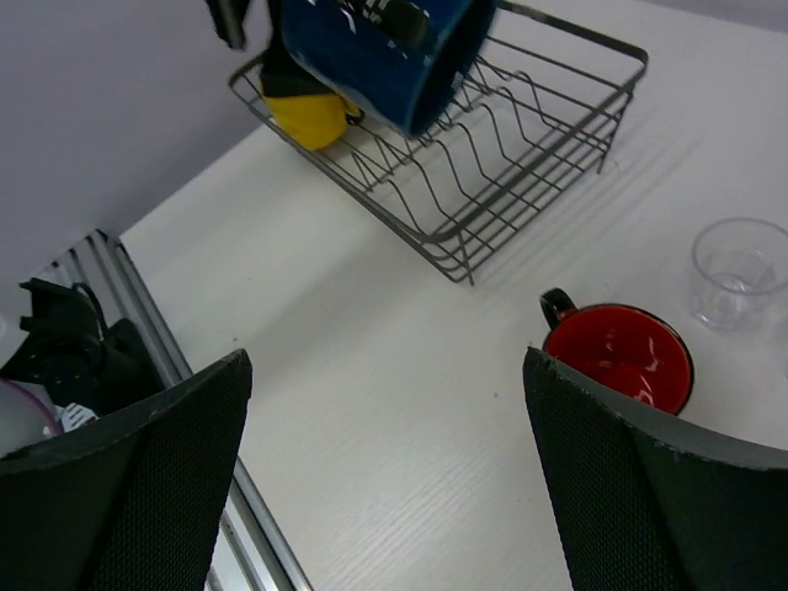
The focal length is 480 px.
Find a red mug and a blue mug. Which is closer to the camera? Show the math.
Red mug: at (628, 350), depth: about 34.5 cm
Blue mug: at (398, 56), depth: about 20.5 cm
Comparison: 20.5 < 34.5
Closer to the camera: blue mug
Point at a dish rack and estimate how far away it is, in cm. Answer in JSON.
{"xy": [532, 120], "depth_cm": 54.2}
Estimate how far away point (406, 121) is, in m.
0.22
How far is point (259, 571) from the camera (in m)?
0.38
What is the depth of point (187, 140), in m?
0.72
